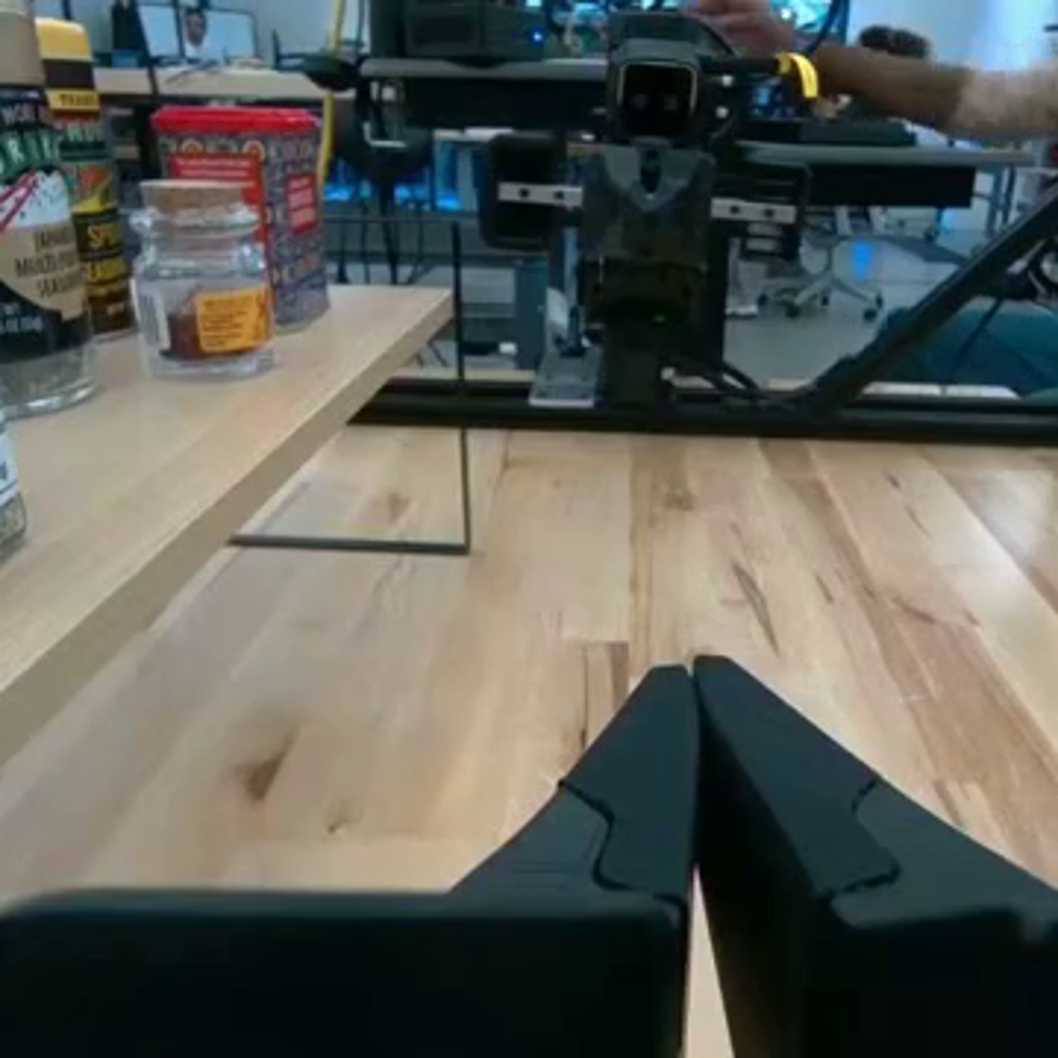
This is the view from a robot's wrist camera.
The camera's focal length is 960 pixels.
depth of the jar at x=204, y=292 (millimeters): 304
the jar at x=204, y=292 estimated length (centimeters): 6
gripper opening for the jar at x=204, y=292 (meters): 0.04
